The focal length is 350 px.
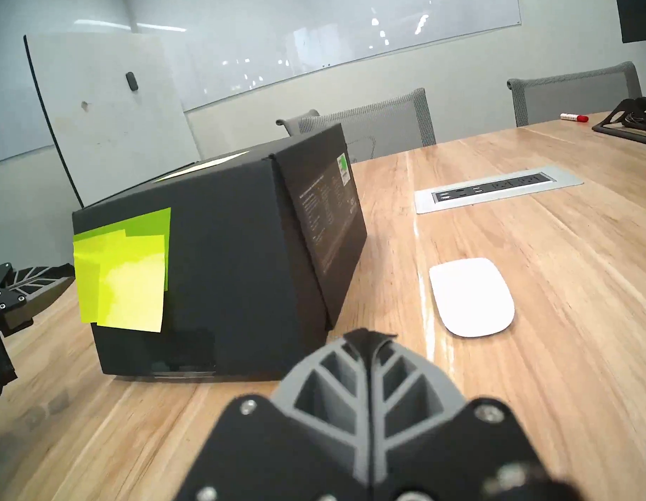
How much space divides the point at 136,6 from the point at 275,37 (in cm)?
129.2

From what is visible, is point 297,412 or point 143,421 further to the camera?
point 143,421

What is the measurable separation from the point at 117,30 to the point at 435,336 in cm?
336.5

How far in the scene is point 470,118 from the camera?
249.2 cm

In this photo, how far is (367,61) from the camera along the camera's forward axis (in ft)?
8.150

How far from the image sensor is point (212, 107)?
2883 millimetres

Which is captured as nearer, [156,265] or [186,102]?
[156,265]

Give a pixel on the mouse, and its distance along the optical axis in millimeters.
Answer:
[472, 297], 256 millimeters

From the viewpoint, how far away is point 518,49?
2.190m

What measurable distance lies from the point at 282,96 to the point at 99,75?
1.308 metres

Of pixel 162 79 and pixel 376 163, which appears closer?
pixel 376 163

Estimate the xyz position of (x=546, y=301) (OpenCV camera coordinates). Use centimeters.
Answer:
(17.2, 4.1, 24.2)

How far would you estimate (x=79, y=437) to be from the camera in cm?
26.0

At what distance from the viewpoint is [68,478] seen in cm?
21.9

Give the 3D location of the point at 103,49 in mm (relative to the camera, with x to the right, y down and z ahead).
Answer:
(-1446, -1283, 2049)

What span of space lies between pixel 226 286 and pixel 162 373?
10.5 cm

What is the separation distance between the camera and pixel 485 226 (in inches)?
15.45

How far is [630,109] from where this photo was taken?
572 mm
